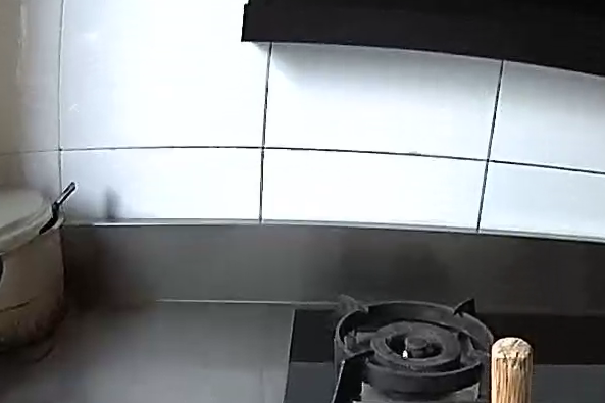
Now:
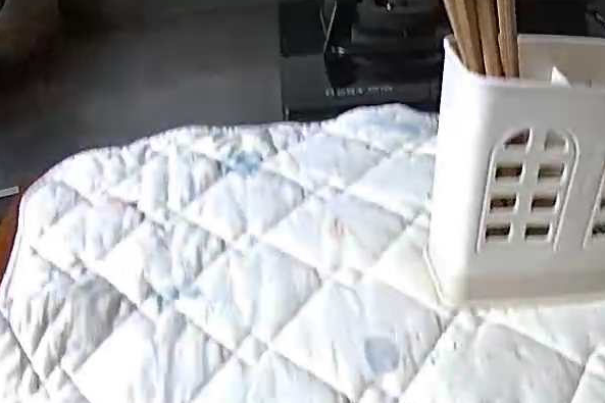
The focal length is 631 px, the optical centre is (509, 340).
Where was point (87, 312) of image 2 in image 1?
out of view
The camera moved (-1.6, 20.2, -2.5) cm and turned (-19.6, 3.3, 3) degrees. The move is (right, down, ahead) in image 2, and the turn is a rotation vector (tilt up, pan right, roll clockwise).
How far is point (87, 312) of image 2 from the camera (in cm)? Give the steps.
Same point in image 1: out of view, so can't triangulate
Estimated depth ~ 31.2 cm
